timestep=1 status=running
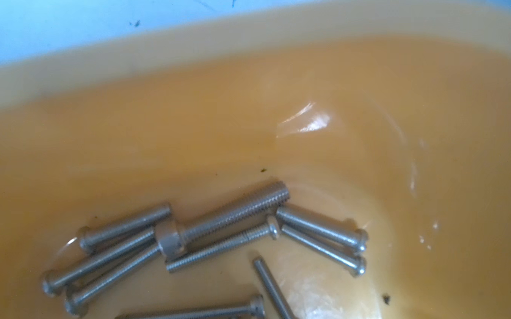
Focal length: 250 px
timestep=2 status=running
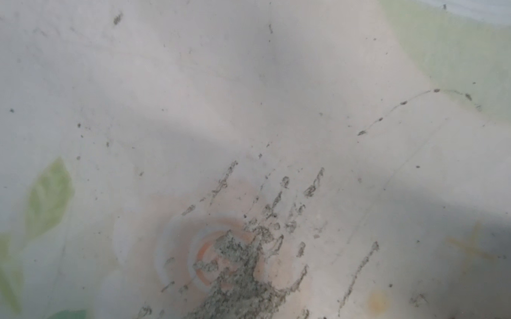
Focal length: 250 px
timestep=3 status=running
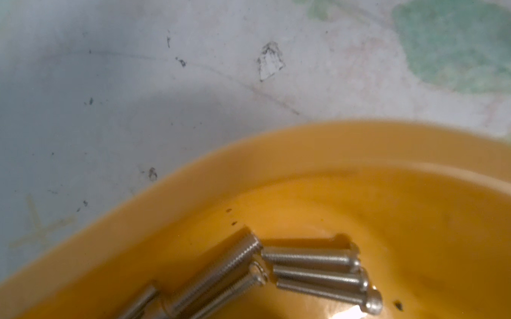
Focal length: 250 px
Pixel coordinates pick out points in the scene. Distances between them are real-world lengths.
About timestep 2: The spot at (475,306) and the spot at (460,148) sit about 3.2 in from each other.
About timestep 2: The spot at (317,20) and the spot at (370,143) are 2.6 in apart.
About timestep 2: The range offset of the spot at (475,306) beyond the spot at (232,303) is 1.3 in.
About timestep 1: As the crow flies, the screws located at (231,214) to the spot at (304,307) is 1.7 in.
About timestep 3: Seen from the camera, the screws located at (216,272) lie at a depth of 3.3 in.
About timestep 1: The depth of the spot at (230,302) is 3.5 in.
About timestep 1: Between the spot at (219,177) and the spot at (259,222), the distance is 0.8 in.
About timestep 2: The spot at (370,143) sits 5.6 in from the camera.
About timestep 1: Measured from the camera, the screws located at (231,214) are 3.5 in away.
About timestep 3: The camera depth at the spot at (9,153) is 3.9 in.
